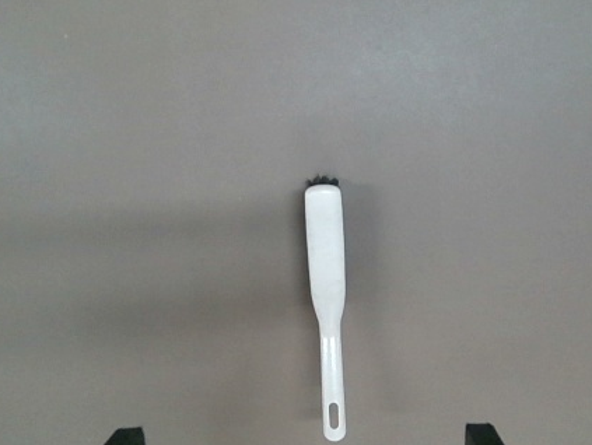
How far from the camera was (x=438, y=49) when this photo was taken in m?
0.57

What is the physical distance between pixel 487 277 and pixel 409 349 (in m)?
0.13

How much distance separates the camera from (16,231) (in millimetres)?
645

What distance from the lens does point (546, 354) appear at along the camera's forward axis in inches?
24.81

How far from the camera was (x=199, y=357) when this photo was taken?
66.0 centimetres

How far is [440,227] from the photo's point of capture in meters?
0.61

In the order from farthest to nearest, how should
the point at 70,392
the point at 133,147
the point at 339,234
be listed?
the point at 70,392 > the point at 133,147 > the point at 339,234

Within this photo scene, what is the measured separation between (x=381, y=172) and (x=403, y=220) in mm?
60

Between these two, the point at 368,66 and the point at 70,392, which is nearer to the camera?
the point at 368,66

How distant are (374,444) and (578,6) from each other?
1.838ft

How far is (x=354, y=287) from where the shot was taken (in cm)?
63.1

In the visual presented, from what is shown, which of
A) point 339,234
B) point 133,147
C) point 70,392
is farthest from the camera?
point 70,392

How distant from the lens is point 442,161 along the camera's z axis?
1.957 ft

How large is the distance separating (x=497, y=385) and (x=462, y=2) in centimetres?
44.7

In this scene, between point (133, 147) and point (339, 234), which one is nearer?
point (339, 234)

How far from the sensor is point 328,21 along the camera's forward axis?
1.894 feet

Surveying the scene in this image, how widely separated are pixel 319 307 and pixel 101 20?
383mm

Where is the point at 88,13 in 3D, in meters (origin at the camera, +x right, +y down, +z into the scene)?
(-0.217, -0.220, 0.593)

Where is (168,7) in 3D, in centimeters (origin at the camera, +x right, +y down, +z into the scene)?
(-13.2, -22.6, 58.6)

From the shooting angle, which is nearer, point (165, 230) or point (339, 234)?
point (339, 234)

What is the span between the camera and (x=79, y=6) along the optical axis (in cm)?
59.3

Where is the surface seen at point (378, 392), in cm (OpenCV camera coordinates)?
(10.2, 20.9, 65.4)

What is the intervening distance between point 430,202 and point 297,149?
0.16m
